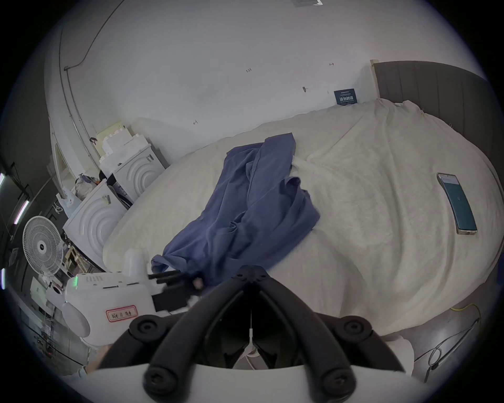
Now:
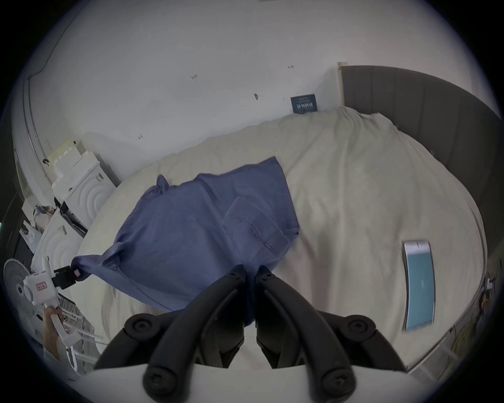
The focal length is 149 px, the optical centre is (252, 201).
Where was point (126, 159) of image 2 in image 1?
[178, 143]
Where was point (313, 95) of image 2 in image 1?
[352, 89]
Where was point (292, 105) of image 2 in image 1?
[335, 97]
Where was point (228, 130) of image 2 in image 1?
[279, 118]
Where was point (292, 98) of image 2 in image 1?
[335, 92]
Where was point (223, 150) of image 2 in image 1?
[282, 128]
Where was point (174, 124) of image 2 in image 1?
[229, 111]
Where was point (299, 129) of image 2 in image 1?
[345, 113]
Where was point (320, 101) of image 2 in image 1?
[359, 95]
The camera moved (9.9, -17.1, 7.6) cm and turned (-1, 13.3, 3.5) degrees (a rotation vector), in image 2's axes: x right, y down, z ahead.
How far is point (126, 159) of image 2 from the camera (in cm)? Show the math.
In image 1: (178, 143)
Lens distortion: too large to triangulate
Estimated depth ≈ 107.1 cm
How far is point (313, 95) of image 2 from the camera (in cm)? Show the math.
In image 1: (352, 89)
Lens distortion: too large to triangulate
Estimated depth ≈ 79.7 cm
